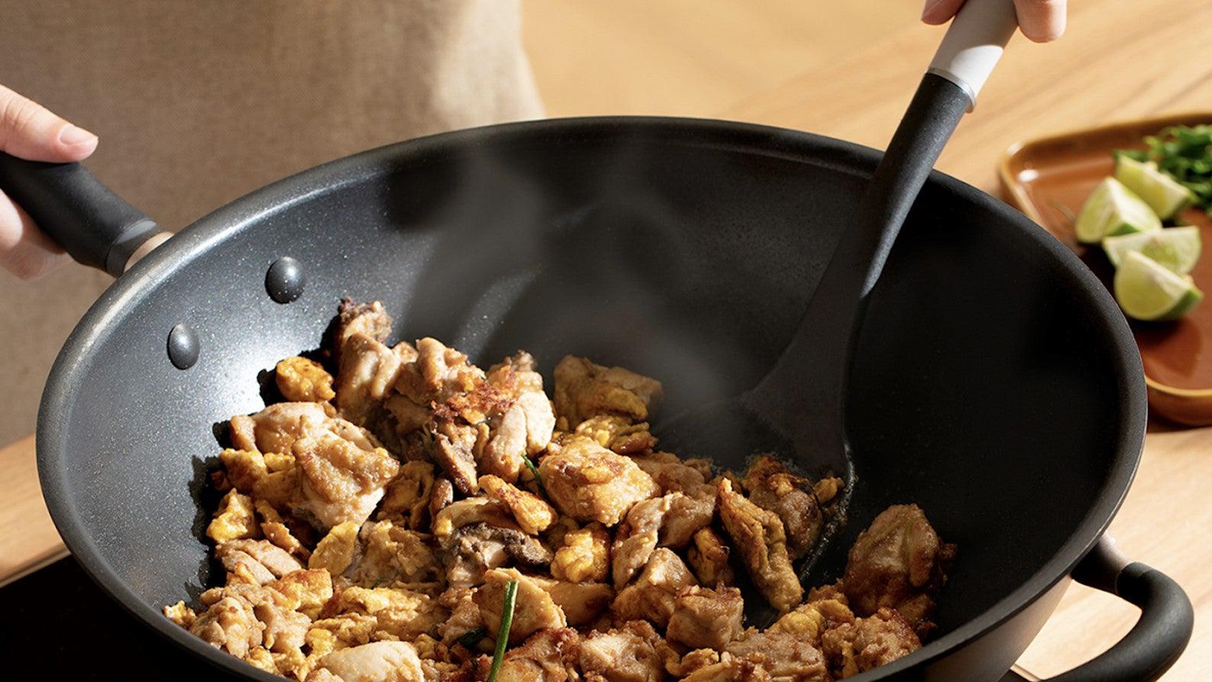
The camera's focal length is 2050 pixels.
hey which is further back, the cooked chicken piece at pixel (760, 547) or the lime wedge at pixel (1159, 247)
Answer:
The lime wedge
the depth at the green onion piece at pixel (502, 636)? (Unit: mm)
Answer:
596 millimeters
How much distance separates the camera from point (220, 436)? (Unit: mm)
Answer:
679 millimeters
how far away is point (1200, 442) from the camera in this shot
(Unit: mm)
Answer:
719 millimeters
